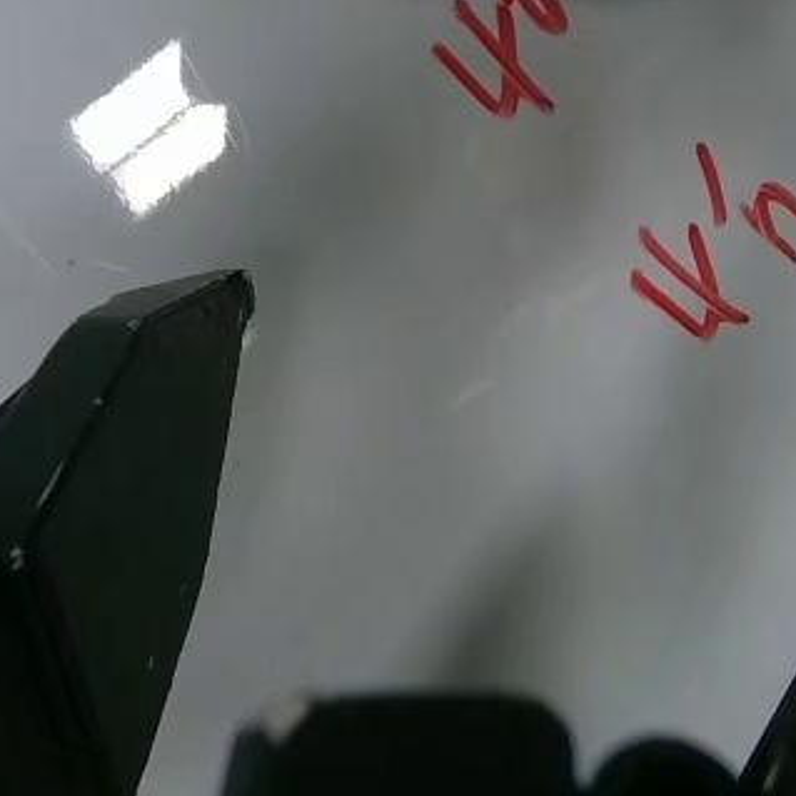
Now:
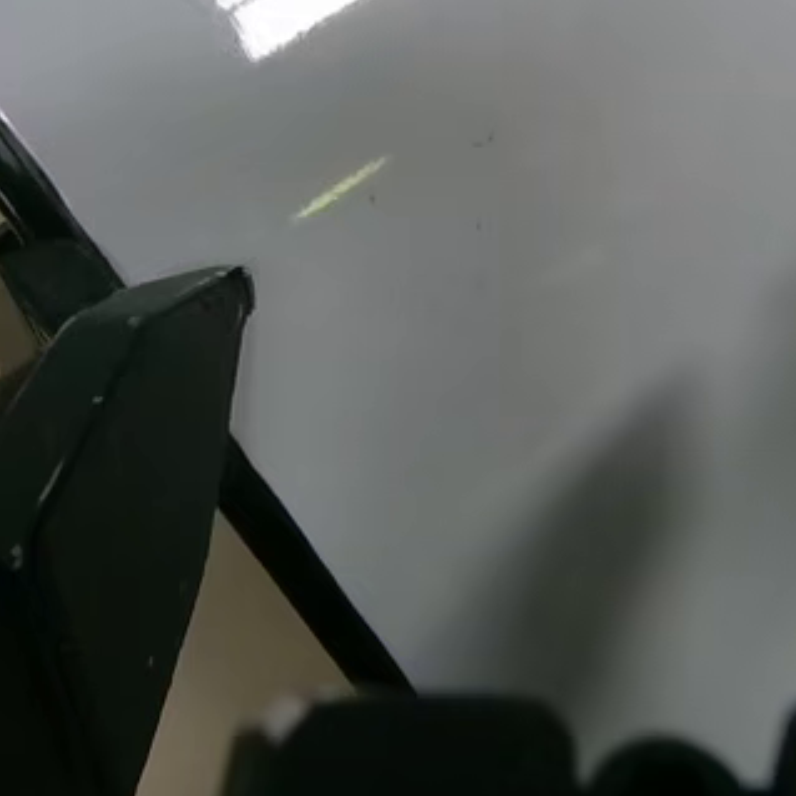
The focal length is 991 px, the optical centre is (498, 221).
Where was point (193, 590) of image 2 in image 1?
on the gripper
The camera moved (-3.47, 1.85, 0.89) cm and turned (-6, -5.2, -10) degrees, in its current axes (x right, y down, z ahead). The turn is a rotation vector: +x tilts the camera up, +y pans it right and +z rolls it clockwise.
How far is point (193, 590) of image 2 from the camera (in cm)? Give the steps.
Same point in image 1: it moves with the camera, so can't triangulate
Depth by eye ≈ 8.5 cm
